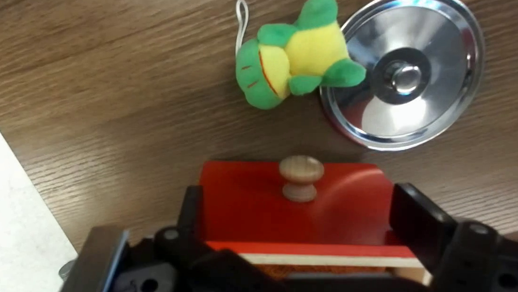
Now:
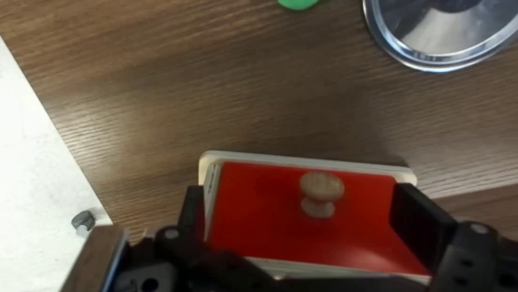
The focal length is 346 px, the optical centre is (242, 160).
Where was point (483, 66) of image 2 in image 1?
[427, 145]
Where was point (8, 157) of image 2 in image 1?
out of view
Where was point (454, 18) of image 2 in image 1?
[398, 109]
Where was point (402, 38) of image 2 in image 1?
[357, 124]
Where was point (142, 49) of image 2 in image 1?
[129, 138]
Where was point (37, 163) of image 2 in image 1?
[24, 214]
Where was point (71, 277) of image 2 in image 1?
on the gripper
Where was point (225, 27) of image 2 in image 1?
[203, 119]
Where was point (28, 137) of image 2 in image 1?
[15, 189]
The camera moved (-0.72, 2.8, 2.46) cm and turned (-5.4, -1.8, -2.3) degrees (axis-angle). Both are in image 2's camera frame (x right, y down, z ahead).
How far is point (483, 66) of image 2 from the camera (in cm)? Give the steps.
In image 1: (427, 145)
Lens distortion: small
With the camera's turn undone = (427, 145) rotated by (5.4, 1.8, 2.3) degrees = (444, 119)
Disparity in y = 119 - 66 = 53 px
Pixels from centre = 119 - 160 = -41 px
Depth = (focal length · move down - pixels from centre · move ahead) / disparity = (346 · 2.8 - (-41) · 2.46) / 53 = (968.8 - (-100.86)) / 53 = 1069.66 / 53 = 20.2 cm
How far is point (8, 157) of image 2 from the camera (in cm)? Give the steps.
In image 1: out of view, so can't triangulate
Estimated depth ≈ 110.0 cm
